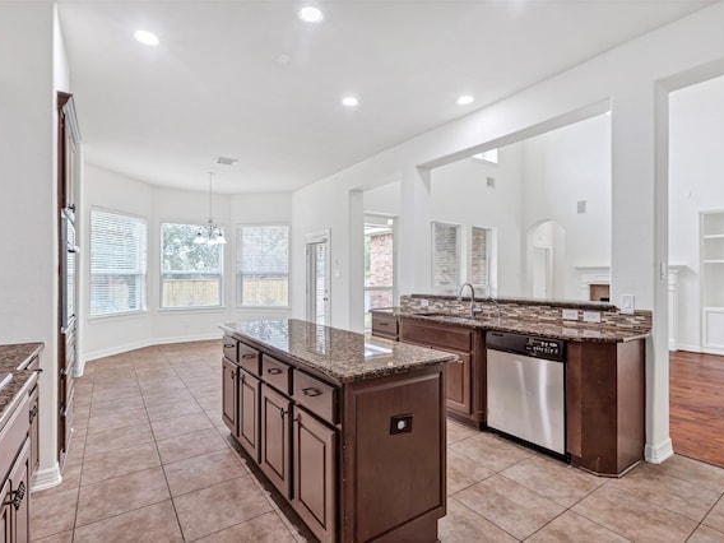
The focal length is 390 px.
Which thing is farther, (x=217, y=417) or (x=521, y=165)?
(x=521, y=165)

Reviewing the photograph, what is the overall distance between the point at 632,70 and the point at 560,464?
9.17 ft

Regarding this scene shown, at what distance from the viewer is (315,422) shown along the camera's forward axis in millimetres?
1784

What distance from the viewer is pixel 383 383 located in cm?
172

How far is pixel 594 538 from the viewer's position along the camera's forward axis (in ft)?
6.34

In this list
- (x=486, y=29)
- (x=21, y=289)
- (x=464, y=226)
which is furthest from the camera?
(x=464, y=226)

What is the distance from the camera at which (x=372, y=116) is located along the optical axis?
411 centimetres

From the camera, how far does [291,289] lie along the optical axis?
25.4ft

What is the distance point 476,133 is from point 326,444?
11.2 feet

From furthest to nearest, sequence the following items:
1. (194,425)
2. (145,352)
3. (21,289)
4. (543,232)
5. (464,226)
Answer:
1. (543,232)
2. (464,226)
3. (145,352)
4. (194,425)
5. (21,289)

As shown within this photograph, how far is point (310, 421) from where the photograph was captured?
1822 mm

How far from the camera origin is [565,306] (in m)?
3.23

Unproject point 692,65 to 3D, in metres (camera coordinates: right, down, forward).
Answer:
(2.11, -1.31, 2.56)

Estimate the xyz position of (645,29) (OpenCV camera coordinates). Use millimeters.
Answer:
(1919, -1637, 2705)

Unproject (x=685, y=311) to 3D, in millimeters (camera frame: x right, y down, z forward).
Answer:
(5215, 650, 6466)

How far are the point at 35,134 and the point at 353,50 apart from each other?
6.99ft

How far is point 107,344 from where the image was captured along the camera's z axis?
609 centimetres

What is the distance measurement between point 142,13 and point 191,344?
5.81 m

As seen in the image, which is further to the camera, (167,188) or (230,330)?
(167,188)

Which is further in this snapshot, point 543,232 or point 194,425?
point 543,232

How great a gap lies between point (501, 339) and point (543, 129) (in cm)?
196

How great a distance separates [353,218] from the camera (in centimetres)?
600

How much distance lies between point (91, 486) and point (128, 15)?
2.95 m
